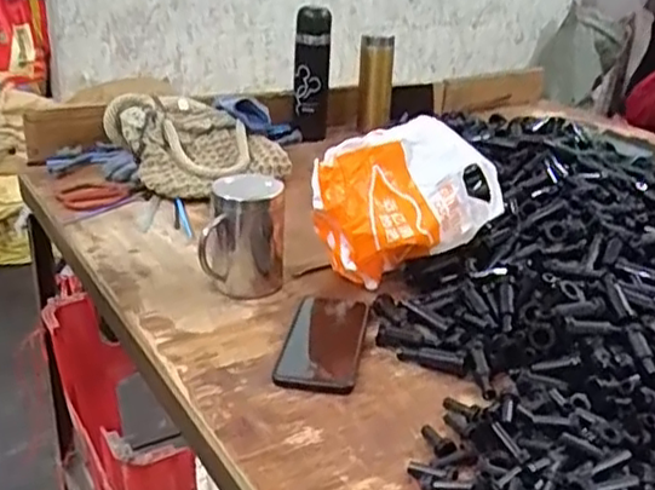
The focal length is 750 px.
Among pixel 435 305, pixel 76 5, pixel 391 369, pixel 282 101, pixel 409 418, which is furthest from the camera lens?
pixel 76 5

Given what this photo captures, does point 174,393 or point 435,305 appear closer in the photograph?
point 174,393

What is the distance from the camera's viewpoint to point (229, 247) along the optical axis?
0.834 metres

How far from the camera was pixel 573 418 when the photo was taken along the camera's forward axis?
0.590 metres

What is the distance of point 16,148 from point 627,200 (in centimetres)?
181.4

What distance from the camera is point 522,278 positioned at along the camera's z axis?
2.533 ft

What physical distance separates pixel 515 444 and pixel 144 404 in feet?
3.772

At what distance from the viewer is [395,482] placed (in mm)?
565

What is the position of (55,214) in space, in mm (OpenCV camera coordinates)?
(-374, -42, 1033)

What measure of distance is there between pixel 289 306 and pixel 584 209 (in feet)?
1.232

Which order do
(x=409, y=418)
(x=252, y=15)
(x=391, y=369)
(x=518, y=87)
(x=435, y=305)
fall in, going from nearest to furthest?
(x=409, y=418)
(x=391, y=369)
(x=435, y=305)
(x=518, y=87)
(x=252, y=15)

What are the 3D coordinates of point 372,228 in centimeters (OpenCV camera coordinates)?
(4.7, -1.8, 77.6)

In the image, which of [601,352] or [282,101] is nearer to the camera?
[601,352]

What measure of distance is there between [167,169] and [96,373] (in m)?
0.400

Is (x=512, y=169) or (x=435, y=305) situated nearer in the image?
(x=435, y=305)

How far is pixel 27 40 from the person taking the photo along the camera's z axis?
242.6 centimetres

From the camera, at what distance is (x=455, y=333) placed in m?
0.729

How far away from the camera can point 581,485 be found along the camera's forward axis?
0.516 metres

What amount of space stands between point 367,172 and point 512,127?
1.407 feet

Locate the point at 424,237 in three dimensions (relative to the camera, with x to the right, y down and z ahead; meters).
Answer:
(0.103, -0.008, 0.797)

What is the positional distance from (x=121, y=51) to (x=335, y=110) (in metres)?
1.417

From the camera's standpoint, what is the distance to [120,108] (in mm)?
1074

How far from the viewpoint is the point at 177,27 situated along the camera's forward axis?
2.614 meters
